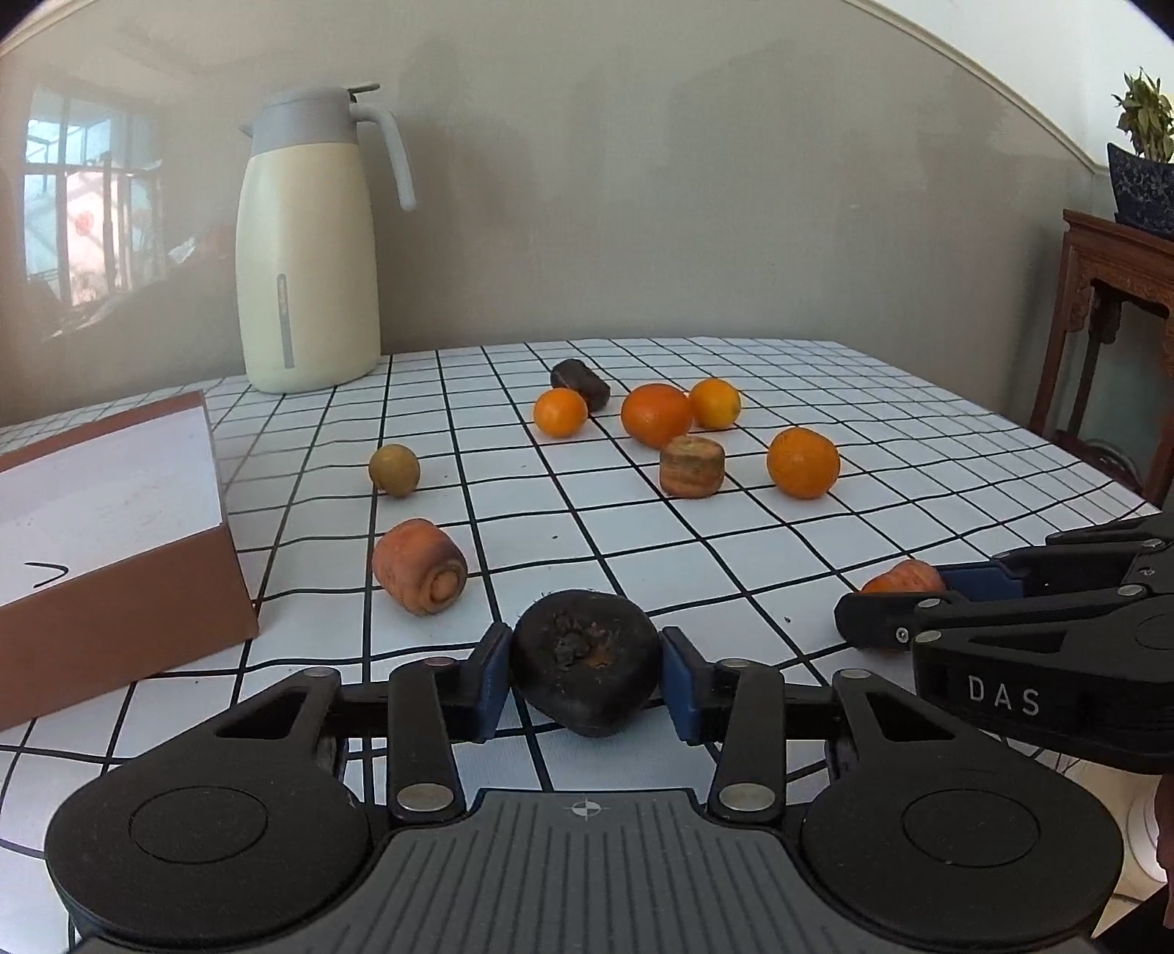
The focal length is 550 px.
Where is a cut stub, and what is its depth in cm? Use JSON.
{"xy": [690, 465], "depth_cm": 26.5}
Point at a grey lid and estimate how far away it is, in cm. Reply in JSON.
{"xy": [304, 122], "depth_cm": 32.1}
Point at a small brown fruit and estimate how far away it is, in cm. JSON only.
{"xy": [393, 470], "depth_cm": 25.5}
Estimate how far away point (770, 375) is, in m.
0.494
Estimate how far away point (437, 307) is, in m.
0.550
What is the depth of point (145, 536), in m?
0.215
